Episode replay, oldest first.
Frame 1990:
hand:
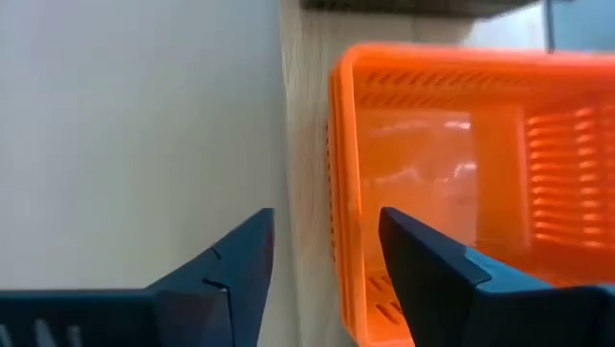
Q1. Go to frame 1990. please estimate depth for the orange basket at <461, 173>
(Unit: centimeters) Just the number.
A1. 22

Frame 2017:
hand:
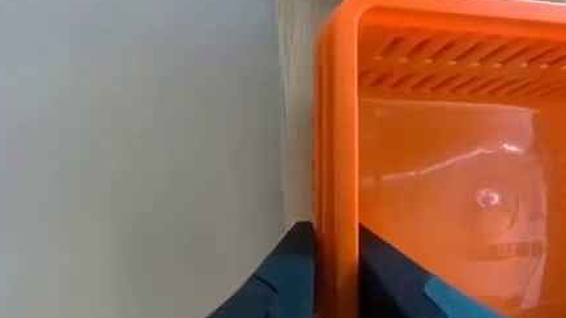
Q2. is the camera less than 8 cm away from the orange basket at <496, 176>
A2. No

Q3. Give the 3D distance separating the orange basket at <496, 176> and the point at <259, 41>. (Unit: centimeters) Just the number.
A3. 12

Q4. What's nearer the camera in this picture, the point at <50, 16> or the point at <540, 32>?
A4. point at <540, 32>

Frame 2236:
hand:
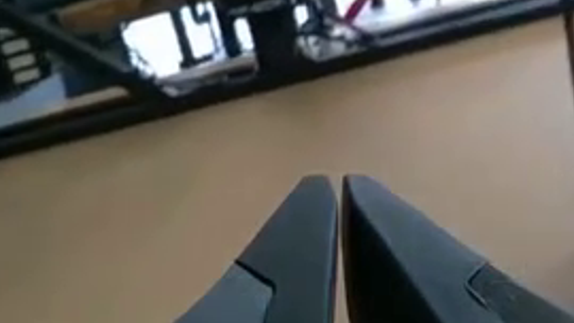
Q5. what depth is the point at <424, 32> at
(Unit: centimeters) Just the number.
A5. 73

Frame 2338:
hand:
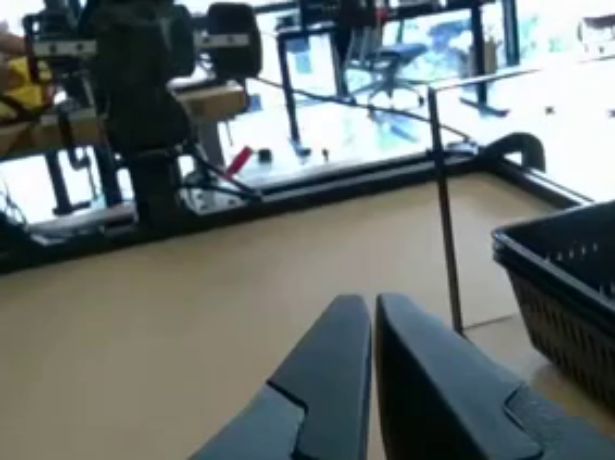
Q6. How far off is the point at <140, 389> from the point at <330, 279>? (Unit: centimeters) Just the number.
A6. 18

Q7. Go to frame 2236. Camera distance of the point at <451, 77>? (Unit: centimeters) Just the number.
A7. 64

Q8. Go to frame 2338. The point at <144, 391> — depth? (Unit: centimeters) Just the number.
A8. 47

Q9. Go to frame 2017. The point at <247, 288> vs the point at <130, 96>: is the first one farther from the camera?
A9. No

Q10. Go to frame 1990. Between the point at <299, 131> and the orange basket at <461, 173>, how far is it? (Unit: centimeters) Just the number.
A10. 12

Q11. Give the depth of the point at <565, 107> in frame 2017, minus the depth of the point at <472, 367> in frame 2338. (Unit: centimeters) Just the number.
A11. 8

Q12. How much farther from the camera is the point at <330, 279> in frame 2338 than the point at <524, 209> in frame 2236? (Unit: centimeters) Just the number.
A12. 16

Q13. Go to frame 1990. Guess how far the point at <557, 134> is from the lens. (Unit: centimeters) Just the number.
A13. 21

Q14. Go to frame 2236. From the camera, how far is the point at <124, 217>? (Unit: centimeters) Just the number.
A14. 56

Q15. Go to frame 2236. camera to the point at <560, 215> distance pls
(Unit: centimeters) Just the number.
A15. 41

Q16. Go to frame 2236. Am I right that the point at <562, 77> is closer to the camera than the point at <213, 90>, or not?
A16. Yes

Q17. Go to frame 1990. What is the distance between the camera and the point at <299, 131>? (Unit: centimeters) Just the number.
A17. 19

